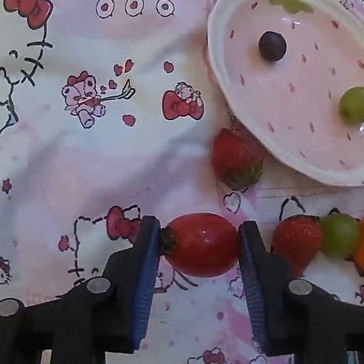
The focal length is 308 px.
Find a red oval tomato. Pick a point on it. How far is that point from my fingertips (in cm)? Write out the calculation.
Where the fingertips would meet: pixel (197, 231), depth ≈ 13.1 cm
Red oval tomato: pixel (202, 244), depth ≈ 11.2 cm
Forward = object depth - fingertip depth = 11.2 - 13.1 = -1.9 cm
Right of the fingertips ≈ 0.2 cm
Down from the fingertips ≈ 0.0 cm
Straight-line distance = √(forward² + right² + down²) = √((-1.9)² + 0.2² + 0.0²) = 1.9 cm
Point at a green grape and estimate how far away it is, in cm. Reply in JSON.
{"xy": [357, 103], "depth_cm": 23.3}
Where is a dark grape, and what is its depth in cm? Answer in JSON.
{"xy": [272, 46], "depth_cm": 23.4}
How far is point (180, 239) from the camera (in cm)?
11.4
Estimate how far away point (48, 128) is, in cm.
16.3
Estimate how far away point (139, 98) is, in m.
0.20
